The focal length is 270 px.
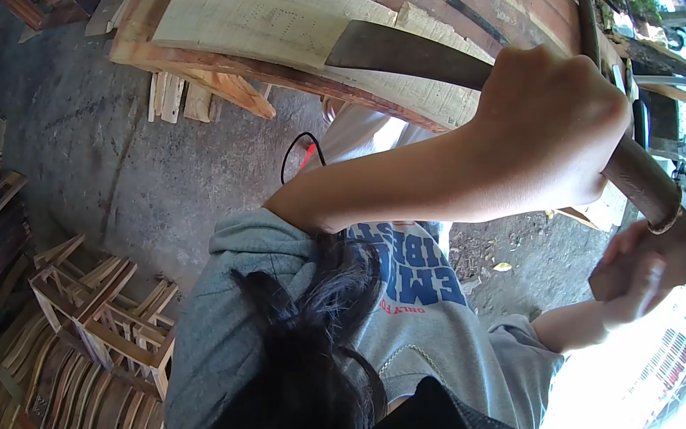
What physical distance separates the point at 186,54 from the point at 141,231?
1284 mm

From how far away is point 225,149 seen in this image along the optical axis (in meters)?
1.040

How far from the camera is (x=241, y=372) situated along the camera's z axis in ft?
0.435

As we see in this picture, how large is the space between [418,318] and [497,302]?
1.399 metres

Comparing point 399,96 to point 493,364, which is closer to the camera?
point 399,96

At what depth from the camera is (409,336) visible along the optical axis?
0.708 feet

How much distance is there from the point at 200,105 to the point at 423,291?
1.092 metres

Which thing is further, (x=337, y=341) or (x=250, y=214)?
(x=250, y=214)

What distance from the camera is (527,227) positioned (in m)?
1.206

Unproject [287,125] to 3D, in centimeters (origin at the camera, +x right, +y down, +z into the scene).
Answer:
(-22.9, -37.1, 104.3)

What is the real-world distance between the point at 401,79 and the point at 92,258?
1.897 m

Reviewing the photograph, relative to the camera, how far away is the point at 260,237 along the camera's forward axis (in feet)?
0.694

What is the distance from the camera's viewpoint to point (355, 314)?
0.649 ft

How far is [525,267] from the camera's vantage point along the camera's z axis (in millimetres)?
1230

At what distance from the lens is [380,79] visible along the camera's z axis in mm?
185

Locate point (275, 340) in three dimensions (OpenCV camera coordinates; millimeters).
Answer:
(-44, 82, 156)

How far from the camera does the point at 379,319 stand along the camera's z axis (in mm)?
224

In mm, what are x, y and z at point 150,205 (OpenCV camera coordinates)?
(-934, -50, 1049)

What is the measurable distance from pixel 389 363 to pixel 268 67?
0.853ft

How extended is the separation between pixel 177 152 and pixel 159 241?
0.459 metres
